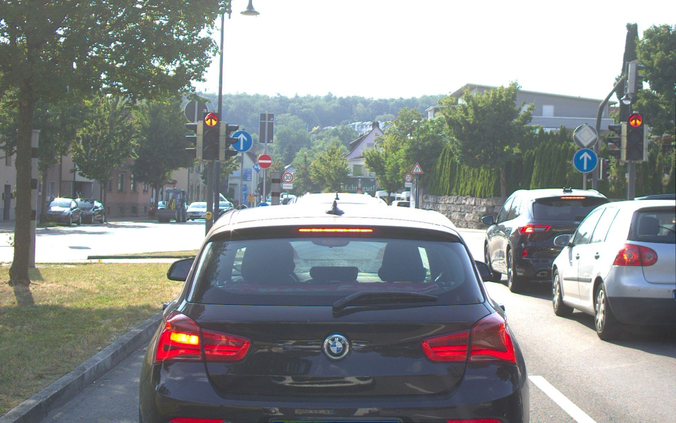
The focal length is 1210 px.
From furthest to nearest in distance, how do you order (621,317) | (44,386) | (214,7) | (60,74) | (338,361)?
(214,7), (60,74), (621,317), (44,386), (338,361)

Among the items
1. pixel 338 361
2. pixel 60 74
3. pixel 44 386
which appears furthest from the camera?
pixel 60 74

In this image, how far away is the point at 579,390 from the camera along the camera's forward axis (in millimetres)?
9420

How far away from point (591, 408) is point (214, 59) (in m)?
9.73

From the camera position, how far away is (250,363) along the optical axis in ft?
16.1

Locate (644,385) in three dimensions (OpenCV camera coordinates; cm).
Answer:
(249, 142, 971)

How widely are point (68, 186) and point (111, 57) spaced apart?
6309cm

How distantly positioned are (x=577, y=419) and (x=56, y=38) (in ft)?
31.4

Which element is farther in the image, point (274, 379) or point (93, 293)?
point (93, 293)

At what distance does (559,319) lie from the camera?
1488 centimetres

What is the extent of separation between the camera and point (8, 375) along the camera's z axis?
9.07 metres

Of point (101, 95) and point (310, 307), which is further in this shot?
point (101, 95)

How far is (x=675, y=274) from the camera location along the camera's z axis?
11944 millimetres

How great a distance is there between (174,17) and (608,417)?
33.6 feet

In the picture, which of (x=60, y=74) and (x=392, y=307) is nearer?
(x=392, y=307)

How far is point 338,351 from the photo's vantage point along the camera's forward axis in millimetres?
4847

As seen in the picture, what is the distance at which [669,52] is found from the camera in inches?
2147

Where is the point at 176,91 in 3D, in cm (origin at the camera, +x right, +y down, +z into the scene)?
(-233, -168, 1762)

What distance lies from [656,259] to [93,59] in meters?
7.82

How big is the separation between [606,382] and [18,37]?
9650 millimetres

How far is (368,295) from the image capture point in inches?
211

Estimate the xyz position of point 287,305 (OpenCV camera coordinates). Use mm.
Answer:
(-201, 404, 4982)

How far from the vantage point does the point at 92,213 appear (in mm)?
68713
